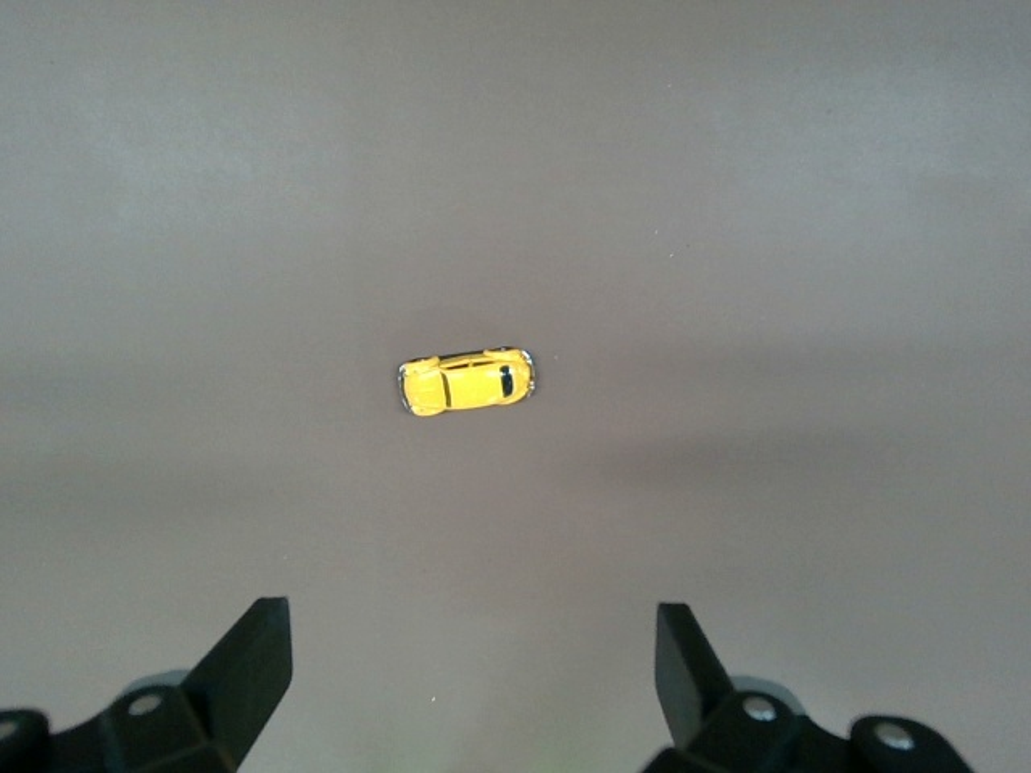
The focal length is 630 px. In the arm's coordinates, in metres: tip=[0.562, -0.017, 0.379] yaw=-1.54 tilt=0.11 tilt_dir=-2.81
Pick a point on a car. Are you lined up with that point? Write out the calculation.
Car: pixel (464, 385)
Going straight down, the gripper lands at: (487, 369)
Offset right in the image ≈ -0.018 m
Offset up in the image ≈ -0.013 m
Image right, in the arm's axes = (cos(yaw), sin(yaw)) = (cos(-1.54), sin(-1.54)) = (0.031, -1.000)
Image up, in the arm's axes = (-sin(yaw), cos(yaw)) = (1.000, 0.031)
Move = offset right × image right + offset up × image up = -0.018 × (0.031, -1.000) + (-0.013) × (1.000, 0.031) = (-0.014, 0.018) m
Target = tip + move = (0.562, -0.017) + (-0.014, 0.018) = (0.548, 0.001) m
Length of the move = √((-0.014)² + 0.018²) = 0.023 m
Lined up (within 0.02 m)? 0.023 ≥ 0.02, so no
